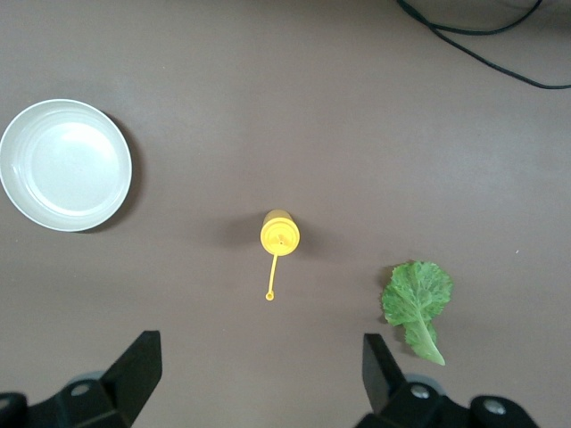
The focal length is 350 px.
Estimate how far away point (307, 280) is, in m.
0.57
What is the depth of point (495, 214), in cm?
57.2
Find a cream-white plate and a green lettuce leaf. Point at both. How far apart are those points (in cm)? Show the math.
Cream-white plate: pixel (66, 169), depth ≈ 54.0 cm
Green lettuce leaf: pixel (417, 293), depth ≈ 56.2 cm
Offset in the image plane ≈ 59.5 cm
Depth offset = 56.2 - 54.0 = 2.2 cm
Total distance = √(offset in the image plane² + depth offset²) = √(59.5² + 2.2²) = 59.5 cm
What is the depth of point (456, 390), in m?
0.60
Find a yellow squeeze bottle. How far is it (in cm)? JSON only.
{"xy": [280, 232], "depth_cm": 41.2}
